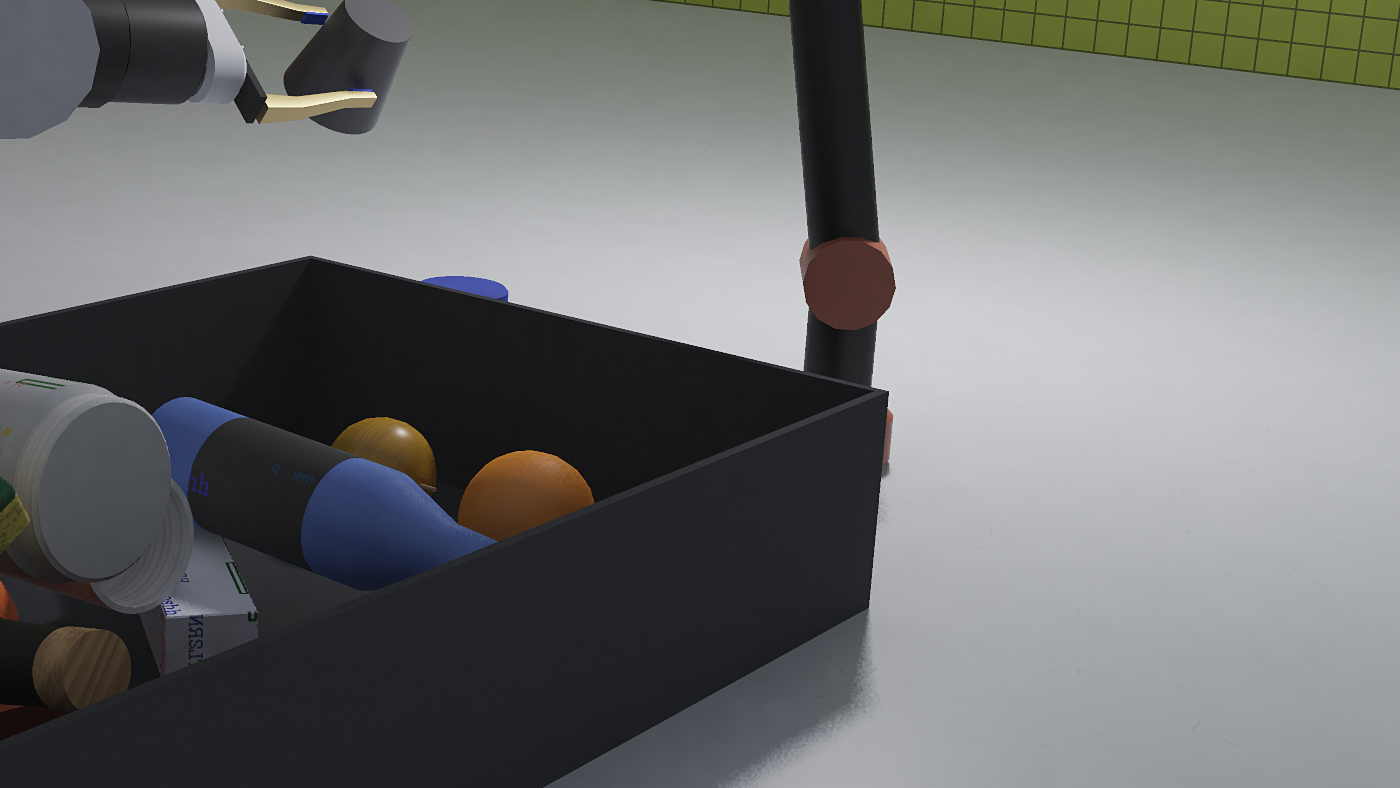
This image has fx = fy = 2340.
Input: Between the bottle located at (306, 499) and the cup located at (352, 60), what's closest to the camera?
Output: That would be the bottle.
Input: So how far away from us is the jar located at (80, 478) in this picture in metres?
Output: About 0.9m from the camera.
Input: What's the as-the-crow-flies distance from the bottle located at (306, 499) to the spot at pixel (1302, 677) in metres?
Output: It's about 0.5m.
Input: Of the spot at pixel (1302, 677) and the spot at pixel (762, 52), which lies nearer to the camera?
Output: That would be the spot at pixel (1302, 677).
Input: Please tell me the depth of the spot at pixel (1081, 101) as seen from the camera. Answer in metres.
Output: That's 3.1m.
